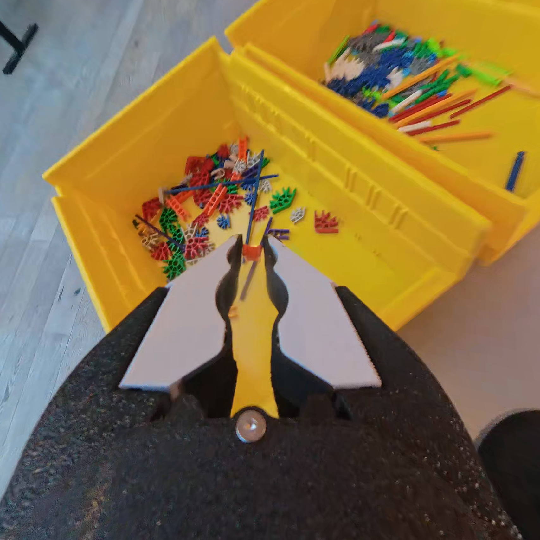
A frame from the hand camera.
From the viewpoint of this photo, point (148, 55) is 160.6 centimeters away.
Point (354, 23) lies at roughly 31.0 centimeters from the camera.
Point (387, 53) has a depth from the camera of 30.3 centimeters.
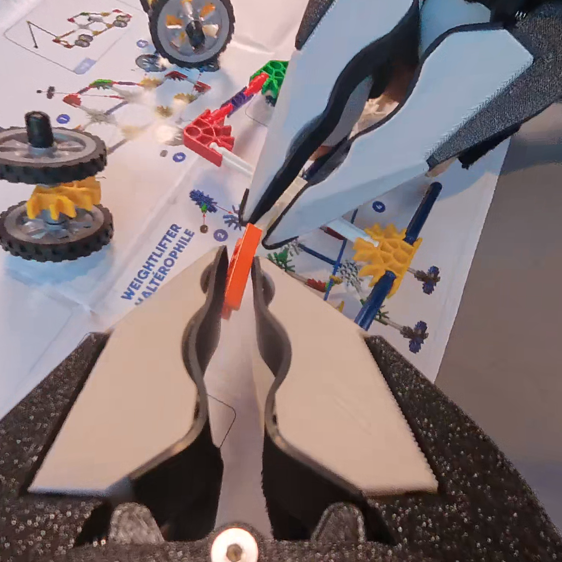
From the viewpoint of this photo, point (400, 554) is 5.3 centimeters away.
Point (256, 33) lies at roughly 25.4 centimeters from the camera.
Point (507, 550) has a depth from the camera of 5.8 centimeters.
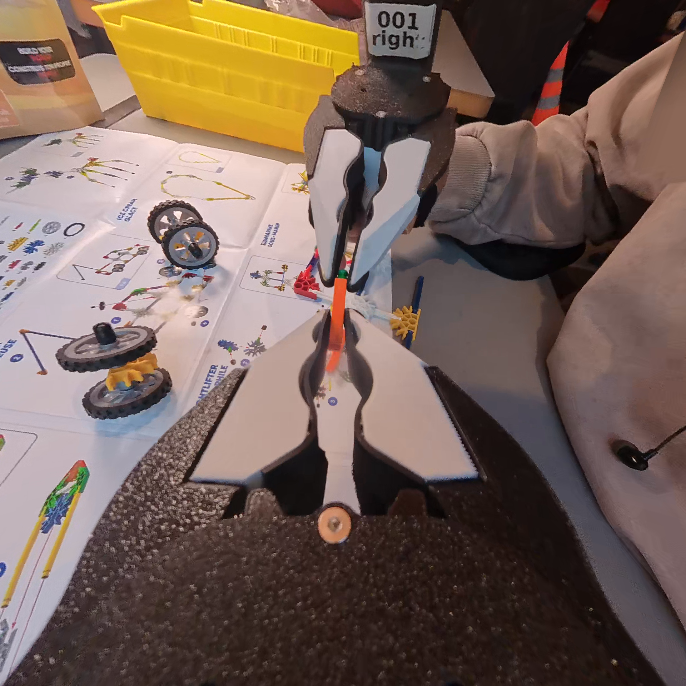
From the viewpoint of this photo, point (89, 421) is 17.6 centimeters away.
Point (253, 433) lies at roughly 7.3 centimeters from the camera.
Point (96, 49) has a depth from the camera of 57.2 centimeters.
